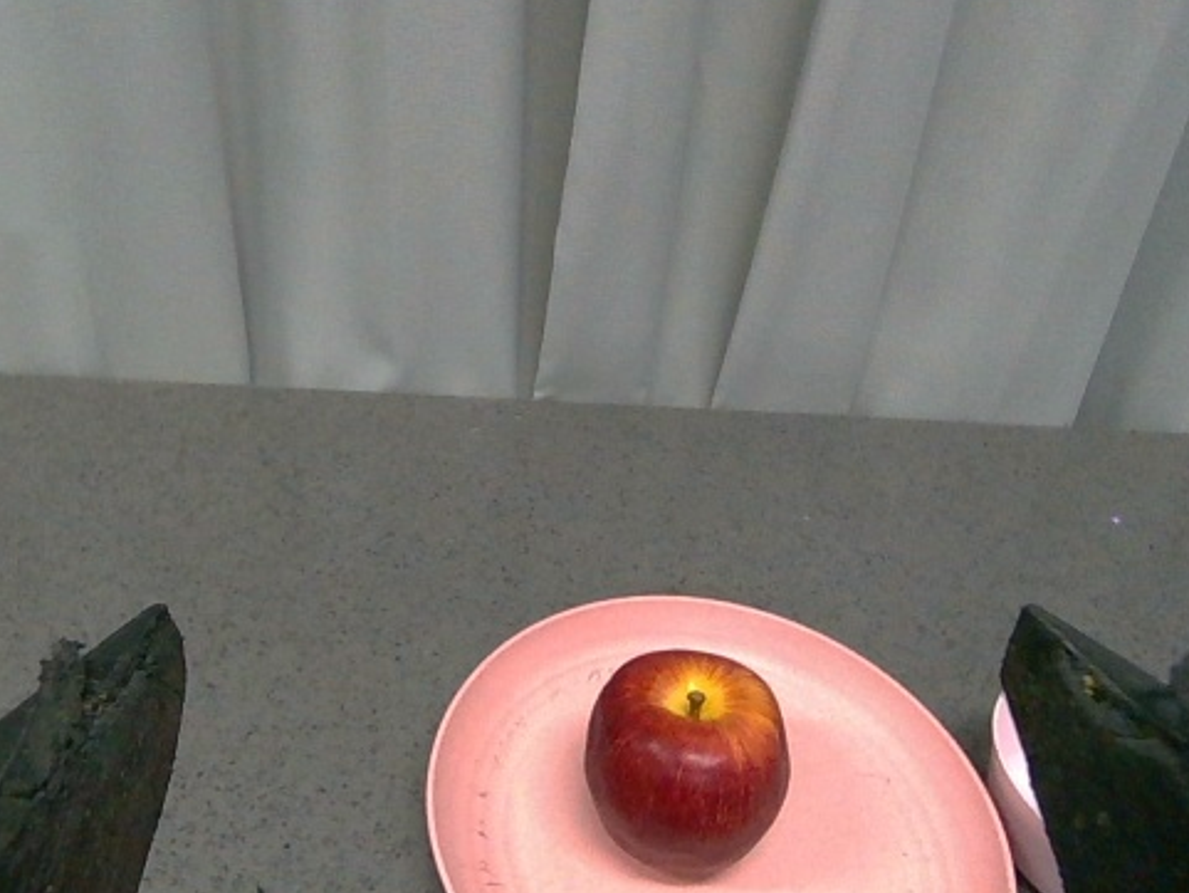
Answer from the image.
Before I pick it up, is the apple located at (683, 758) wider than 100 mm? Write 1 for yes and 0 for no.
0

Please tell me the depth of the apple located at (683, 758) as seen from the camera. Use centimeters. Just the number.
35.0

